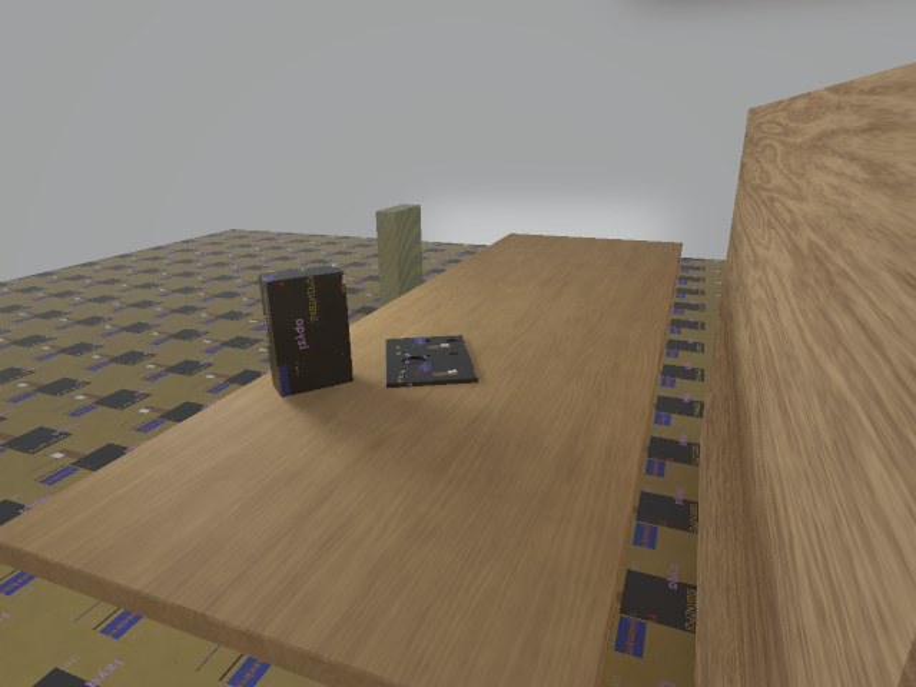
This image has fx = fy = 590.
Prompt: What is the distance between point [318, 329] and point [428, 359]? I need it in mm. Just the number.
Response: 202

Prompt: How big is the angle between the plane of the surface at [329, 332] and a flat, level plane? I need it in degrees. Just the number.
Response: 90

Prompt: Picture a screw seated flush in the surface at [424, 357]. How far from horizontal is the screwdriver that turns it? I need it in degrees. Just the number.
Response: 85

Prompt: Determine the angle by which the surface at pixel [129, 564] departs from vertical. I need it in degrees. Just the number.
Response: 90

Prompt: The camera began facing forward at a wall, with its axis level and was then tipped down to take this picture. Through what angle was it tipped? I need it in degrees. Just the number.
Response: 20

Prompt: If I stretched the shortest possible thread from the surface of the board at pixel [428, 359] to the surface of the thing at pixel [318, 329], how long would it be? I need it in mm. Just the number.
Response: 52

